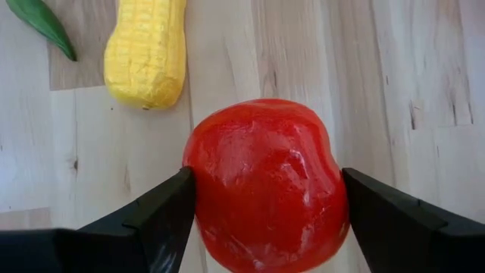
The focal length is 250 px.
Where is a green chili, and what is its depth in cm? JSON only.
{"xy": [42, 26], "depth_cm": 13.9}
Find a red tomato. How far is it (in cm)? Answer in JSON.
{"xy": [265, 186], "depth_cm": 8.7}
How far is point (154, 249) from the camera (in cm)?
6.7
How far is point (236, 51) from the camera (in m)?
0.148
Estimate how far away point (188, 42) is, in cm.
14.9
